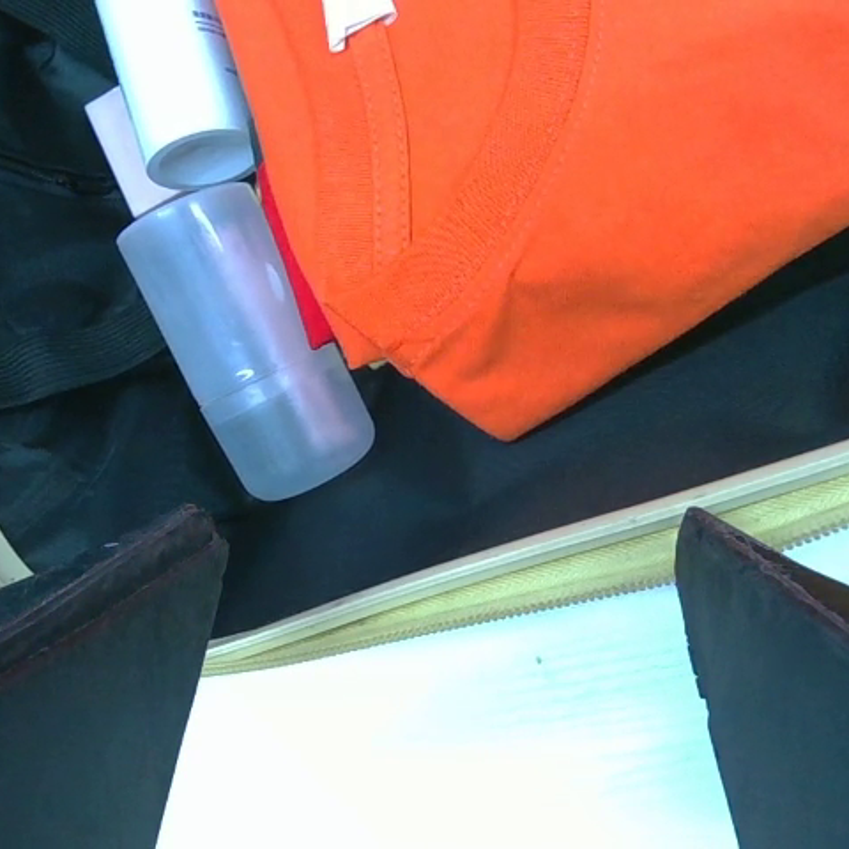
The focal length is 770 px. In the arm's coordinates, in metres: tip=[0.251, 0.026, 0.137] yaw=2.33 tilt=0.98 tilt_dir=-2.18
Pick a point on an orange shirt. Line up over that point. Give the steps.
Orange shirt: at (556, 163)
Going straight down, the gripper lands at: (523, 509)
Gap right in the image: about 0.012 m
Gap up in the image: about 0.093 m
Image right, in the arm's axes = (cos(yaw), sin(yaw)) = (cos(2.33), sin(2.33)) = (-0.688, 0.725)
Image up, in the arm's axes = (-sin(yaw), cos(yaw)) = (-0.725, -0.688)
Move = gap right * image right + gap up * image up = 0.012 * (-0.688, 0.725) + 0.093 * (-0.725, -0.688) = (-0.076, -0.055) m
New position = tip + move = (0.251, 0.026) + (-0.076, -0.055) = (0.175, -0.029) m
Distance to move = sqrt((-0.076)^2 + (-0.055)^2) = 0.094 m
Lined up already (within 0.02 m)? 0.094 >= 0.02, so no
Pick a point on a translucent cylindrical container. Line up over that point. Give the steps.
Translucent cylindrical container: at (275, 388)
Going straight down, the gripper lands at: (523, 509)
Gap right in the image: about -0.080 m
Gap up in the image: about 0.038 m
Image right, in the arm's axes = (cos(yaw), sin(yaw)) = (cos(2.33), sin(2.33)) = (-0.688, 0.725)
Image up, in the arm's axes = (-sin(yaw), cos(yaw)) = (-0.725, -0.688)
Move = gap right * image right + gap up * image up = -0.080 * (-0.688, 0.725) + 0.038 * (-0.725, -0.688) = (0.027, -0.084) m
New position = tip + move = (0.251, 0.026) + (0.027, -0.084) = (0.278, -0.058) m
Distance to move = sqrt(0.027^2 + (-0.084)^2) = 0.088 m
Lined up already (within 0.02 m)? 0.088 >= 0.02, so no
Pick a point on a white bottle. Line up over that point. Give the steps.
White bottle: at (165, 36)
Going straight down, the gripper lands at: (523, 509)
Gap right in the image: about -0.121 m
Gap up in the image: about 0.156 m
Image right, in the arm's axes = (cos(yaw), sin(yaw)) = (cos(2.33), sin(2.33)) = (-0.688, 0.725)
Image up, in the arm's axes = (-sin(yaw), cos(yaw)) = (-0.725, -0.688)
Move = gap right * image right + gap up * image up = -0.121 * (-0.688, 0.725) + 0.156 * (-0.725, -0.688) = (-0.030, -0.195) m
New position = tip + move = (0.251, 0.026) + (-0.030, -0.195) = (0.221, -0.169) m
Distance to move = sqrt((-0.030)^2 + (-0.195)^2) = 0.197 m
Lined up already (within 0.02 m)? 0.197 >= 0.02, so no
